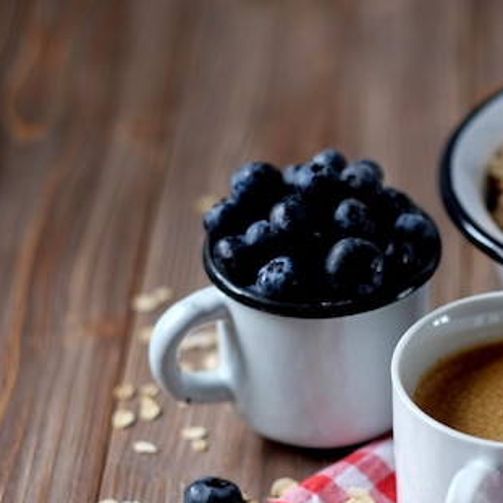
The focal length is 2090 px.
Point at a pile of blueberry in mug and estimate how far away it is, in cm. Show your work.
Position in the image: (319, 233)
Edges: (204, 225), (439, 240)
Apparent size = sqrt((439 - 204)^2 + (240 - 225)^2) = 235 px
Actual size: about 7.7 cm
Depth = focal length * actual size / apparent size = 2090 * 7.7 / 235 = 68.5 cm
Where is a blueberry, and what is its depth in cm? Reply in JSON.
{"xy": [214, 502], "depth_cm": 67.5}
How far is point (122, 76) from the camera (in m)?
0.942
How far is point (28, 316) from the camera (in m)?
0.781
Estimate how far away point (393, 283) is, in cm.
68.2
